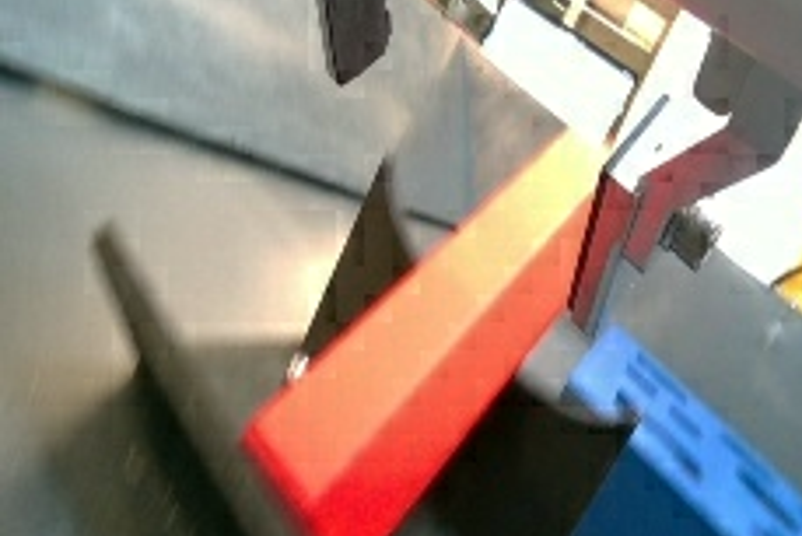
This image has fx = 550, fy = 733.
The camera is four inches above the work surface.
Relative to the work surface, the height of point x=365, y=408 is two inches.
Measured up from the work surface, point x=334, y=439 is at two inches.
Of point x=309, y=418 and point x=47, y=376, point x=47, y=376 is lower.
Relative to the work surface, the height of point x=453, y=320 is three inches.
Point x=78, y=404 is zero inches above the work surface.
